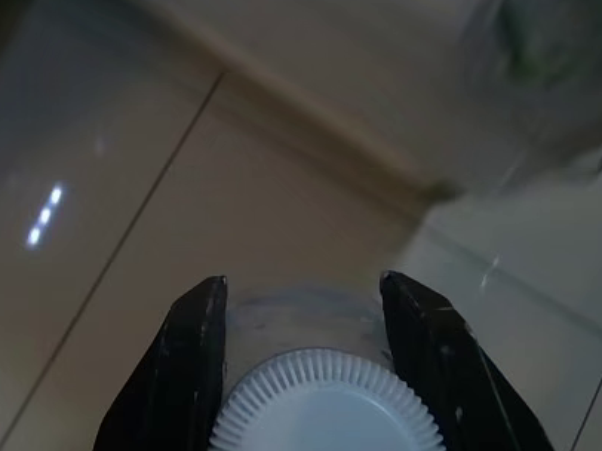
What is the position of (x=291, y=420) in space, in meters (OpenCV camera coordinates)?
(-0.001, 0.022, 0.069)

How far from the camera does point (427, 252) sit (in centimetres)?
73.8

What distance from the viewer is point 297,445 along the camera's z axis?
6.8cm

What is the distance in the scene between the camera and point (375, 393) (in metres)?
0.071

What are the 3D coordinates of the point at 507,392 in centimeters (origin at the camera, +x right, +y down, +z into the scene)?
(2.5, 2.1, 7.5)

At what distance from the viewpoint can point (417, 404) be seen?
2.84 inches

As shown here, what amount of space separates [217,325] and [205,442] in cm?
2.2

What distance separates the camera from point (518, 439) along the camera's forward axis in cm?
6.9

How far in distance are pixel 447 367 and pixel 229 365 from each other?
0.097ft

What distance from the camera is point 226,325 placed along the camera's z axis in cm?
9.7

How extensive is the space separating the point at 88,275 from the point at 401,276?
61.0 centimetres

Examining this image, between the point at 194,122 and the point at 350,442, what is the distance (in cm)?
65.9

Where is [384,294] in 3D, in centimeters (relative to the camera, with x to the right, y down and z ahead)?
(1.4, 1.2, 10.2)

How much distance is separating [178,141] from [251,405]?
648 millimetres

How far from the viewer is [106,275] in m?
0.659

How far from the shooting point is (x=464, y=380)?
0.249ft

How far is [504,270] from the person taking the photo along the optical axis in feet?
2.487
